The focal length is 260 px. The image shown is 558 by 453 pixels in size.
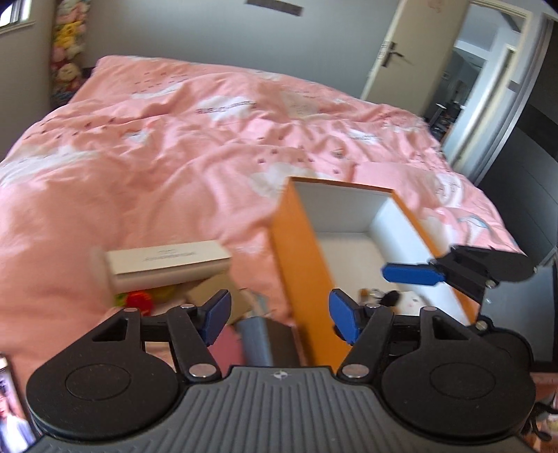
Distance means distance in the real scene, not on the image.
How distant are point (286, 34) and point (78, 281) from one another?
2.078m

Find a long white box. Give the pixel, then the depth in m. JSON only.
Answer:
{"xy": [164, 265], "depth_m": 0.278}

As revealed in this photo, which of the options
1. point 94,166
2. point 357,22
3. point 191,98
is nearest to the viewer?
point 94,166

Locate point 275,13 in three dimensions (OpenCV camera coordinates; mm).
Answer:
(-30, -1623, 1419)

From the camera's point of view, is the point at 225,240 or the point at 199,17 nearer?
the point at 225,240

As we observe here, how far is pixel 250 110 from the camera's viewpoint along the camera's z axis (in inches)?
27.20

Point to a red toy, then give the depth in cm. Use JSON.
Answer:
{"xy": [138, 300], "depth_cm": 25.3}

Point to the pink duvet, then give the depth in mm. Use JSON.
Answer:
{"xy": [174, 146], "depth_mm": 491}

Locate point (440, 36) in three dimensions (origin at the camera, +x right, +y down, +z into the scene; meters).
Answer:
(1.490, -1.830, 1.538)

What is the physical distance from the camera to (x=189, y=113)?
0.643 m

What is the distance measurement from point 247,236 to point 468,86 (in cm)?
641.6

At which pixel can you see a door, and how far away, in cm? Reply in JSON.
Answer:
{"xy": [394, 52], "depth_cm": 165.5}

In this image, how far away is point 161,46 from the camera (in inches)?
54.86

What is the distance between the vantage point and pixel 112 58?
754 millimetres

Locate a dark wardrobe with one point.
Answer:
(523, 167)

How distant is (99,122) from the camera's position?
45.6 centimetres

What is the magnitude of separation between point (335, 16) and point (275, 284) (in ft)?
6.963

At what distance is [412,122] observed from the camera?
1.228 metres

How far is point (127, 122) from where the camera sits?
20.34 inches

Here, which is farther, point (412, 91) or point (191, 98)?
point (412, 91)

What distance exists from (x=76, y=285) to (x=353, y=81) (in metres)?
2.328

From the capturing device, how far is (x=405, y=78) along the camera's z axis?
186.2 centimetres
